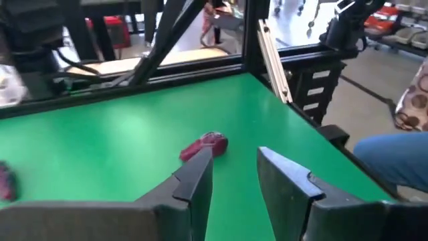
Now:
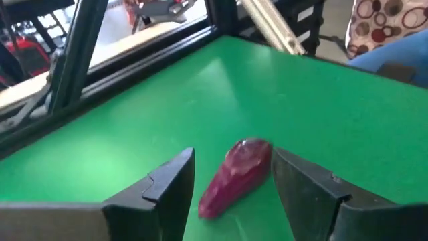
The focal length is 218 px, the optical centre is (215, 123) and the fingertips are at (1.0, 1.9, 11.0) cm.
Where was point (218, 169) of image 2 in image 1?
[194, 141]
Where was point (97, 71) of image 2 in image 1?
[163, 70]
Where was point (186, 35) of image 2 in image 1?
[226, 64]
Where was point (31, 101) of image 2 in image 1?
[122, 76]
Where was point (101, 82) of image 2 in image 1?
[163, 77]
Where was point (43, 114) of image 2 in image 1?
[125, 85]
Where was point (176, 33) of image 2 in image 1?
[221, 60]
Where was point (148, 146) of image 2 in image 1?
[172, 127]
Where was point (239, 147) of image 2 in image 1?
[210, 134]
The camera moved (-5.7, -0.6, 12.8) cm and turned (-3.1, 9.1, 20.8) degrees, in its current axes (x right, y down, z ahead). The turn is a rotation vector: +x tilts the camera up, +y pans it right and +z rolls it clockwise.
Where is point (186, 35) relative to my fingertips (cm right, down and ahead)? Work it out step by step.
Match in image 1: (226, 64)
Lens distortion: small
Corrected for the turn = (226, 64) rotated by (3.1, -9.1, -20.8) degrees = (167, 57)
Shift in y = 57 - 35 = 22 px
Pixels from centre = 57 - 123 = -66 px
Depth = (focal length * move down - pixels from centre * move ahead) / shift = (218 * (-0.6) - (-66) * 12.8) / 22 = (-130.8 - (-844.8)) / 22 = 714 / 22 = 32.5 cm
Right of the camera ~ -4.3 cm
Down from the camera ~ -13.3 cm
Offset = (right, down, depth) - fingertips = (-4.3, -13.3, 32.5) - (1.0, 1.9, 11.0) = (-5.3, -15.2, 21.5) cm
If I closed now, would that point be between the fingertips? no
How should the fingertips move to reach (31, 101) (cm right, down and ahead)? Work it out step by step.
Match in image 1: (122, 76)
Lens distortion: small, but the point shifts too little to triangulate reliably
Estimated depth ~ 21.4 cm
Right of the camera ~ -18.4 cm
Down from the camera ~ -2.2 cm
Offset = (right, down, depth) - fingertips = (-18.4, -2.2, 21.4) - (1.0, 1.9, 11.0) = (-19.4, -4.1, 10.4) cm
If I closed now, would that point be between the fingertips? no
